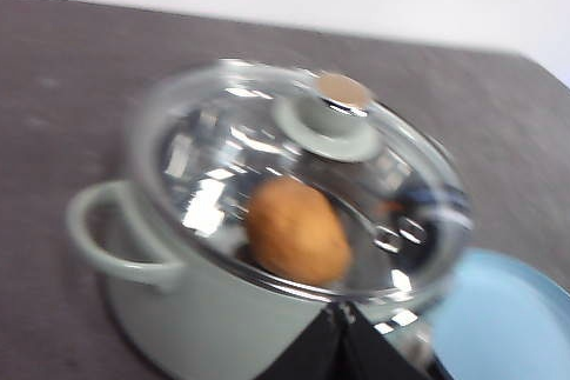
the plate at 517,346 lateral offset (centimeters; positive means right) ... +16.3
gap fingertips the potato (centimeters) ... 24.1
the lid at 188,139 left/right from fingers (centimeters; positive means right) ... -10.4
